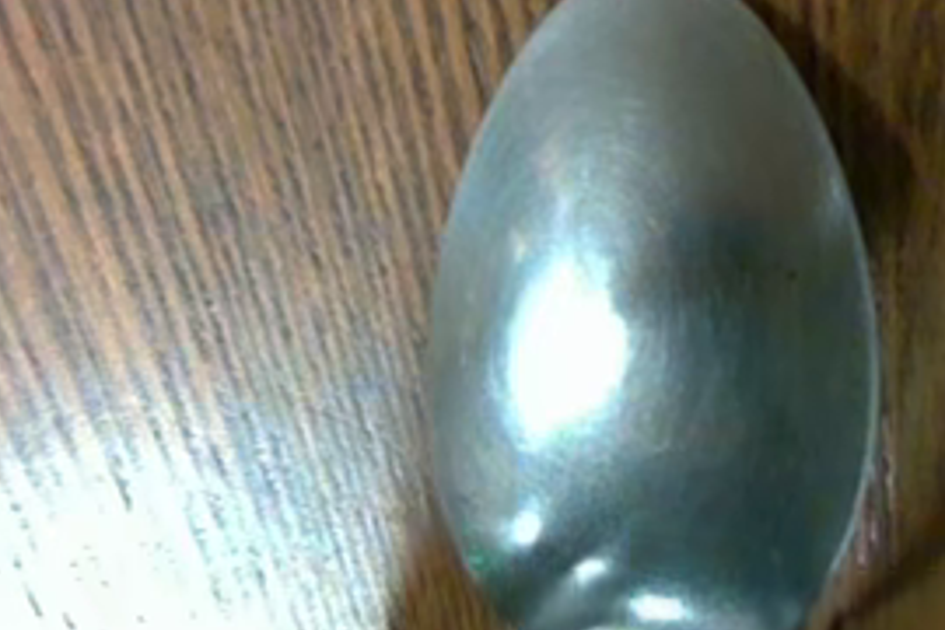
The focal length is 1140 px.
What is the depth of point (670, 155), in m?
0.063
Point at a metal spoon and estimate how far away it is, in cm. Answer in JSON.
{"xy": [656, 334], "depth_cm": 6.4}
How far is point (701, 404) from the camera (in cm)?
6.4
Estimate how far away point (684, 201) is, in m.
0.063
